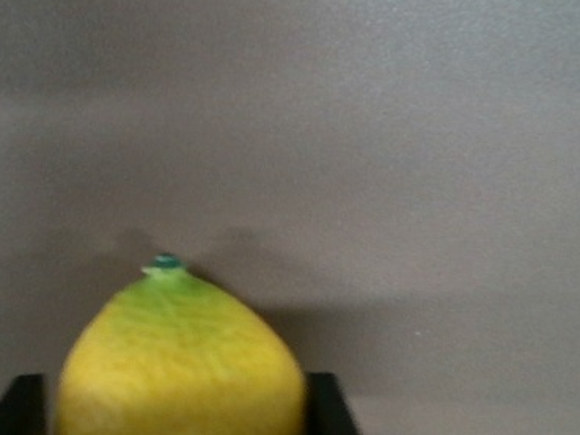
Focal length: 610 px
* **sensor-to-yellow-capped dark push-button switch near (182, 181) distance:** yellow-capped dark push-button switch not found
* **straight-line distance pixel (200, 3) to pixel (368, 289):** 8.6 centimetres
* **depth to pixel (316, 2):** 13.9 centimetres
